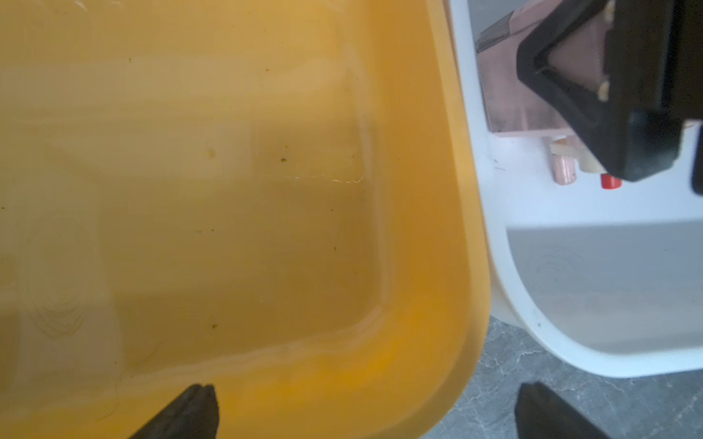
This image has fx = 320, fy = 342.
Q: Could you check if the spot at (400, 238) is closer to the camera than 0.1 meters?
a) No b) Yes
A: a) No
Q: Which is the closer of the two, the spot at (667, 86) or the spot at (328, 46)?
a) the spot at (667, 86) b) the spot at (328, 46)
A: a) the spot at (667, 86)
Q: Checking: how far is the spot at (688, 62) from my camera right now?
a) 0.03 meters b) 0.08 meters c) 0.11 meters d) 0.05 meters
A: b) 0.08 meters
